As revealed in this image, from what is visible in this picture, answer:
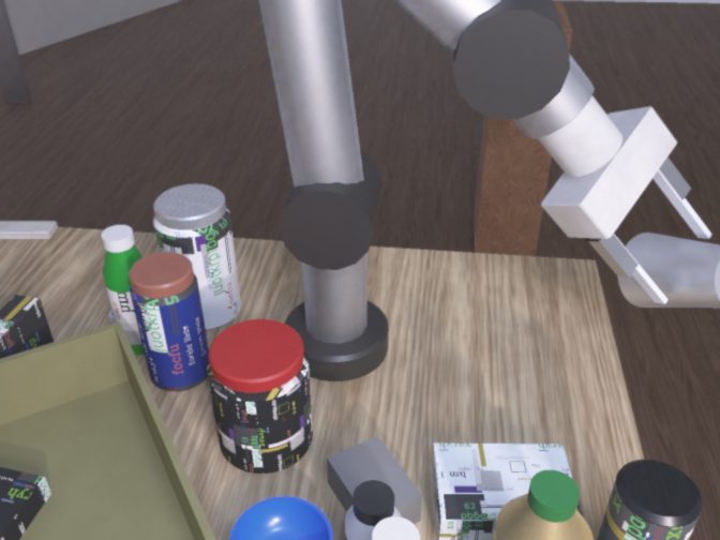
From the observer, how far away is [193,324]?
0.70 metres

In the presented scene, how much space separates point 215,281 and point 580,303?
41.5 centimetres

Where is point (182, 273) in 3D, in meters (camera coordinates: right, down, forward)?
(-0.164, 0.003, 0.673)

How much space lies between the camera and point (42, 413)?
0.71 metres

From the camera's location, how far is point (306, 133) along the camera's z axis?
2.011 ft

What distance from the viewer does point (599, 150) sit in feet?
1.97

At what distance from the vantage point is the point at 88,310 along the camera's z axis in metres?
0.85

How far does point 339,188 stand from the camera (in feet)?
2.08

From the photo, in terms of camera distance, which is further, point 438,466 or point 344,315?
point 344,315

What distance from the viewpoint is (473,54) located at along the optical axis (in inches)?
21.44

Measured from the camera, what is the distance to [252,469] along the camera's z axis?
0.65 metres

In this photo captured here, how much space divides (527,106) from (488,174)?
1.64 meters

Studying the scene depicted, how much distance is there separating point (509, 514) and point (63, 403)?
1.507 feet

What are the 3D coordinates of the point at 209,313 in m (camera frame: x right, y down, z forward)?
(-0.165, 0.047, 0.797)

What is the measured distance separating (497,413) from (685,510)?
10.14 inches

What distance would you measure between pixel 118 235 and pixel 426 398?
34.5 cm

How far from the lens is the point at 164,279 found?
66.7 centimetres

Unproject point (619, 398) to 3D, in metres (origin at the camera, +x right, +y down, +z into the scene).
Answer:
(0.256, 0.126, 0.733)

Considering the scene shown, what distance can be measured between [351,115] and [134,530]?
39.3 centimetres
